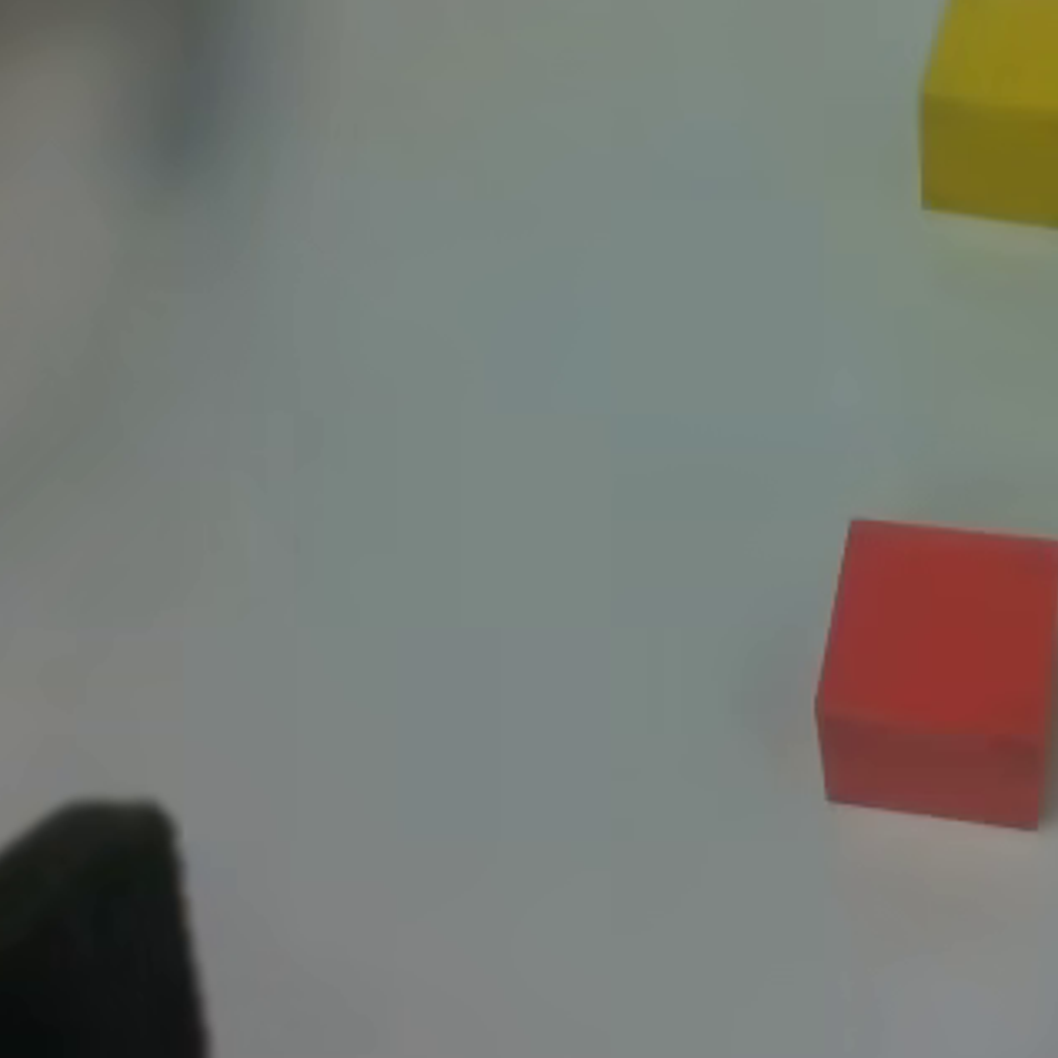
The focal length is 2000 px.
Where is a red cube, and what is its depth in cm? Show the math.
Pixel: (946, 672)
Endpoints: (923, 811), (955, 529)
Size in pixels = √((955 − 923)² + (811 − 529)²) = 284 px
Actual size ≈ 5.2 cm
Depth = focal length × actual size / size in pixels = 2000 × 5.2 / 284 = 36.6 cm
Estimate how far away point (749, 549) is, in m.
0.41
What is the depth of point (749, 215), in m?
0.47
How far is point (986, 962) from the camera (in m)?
0.36
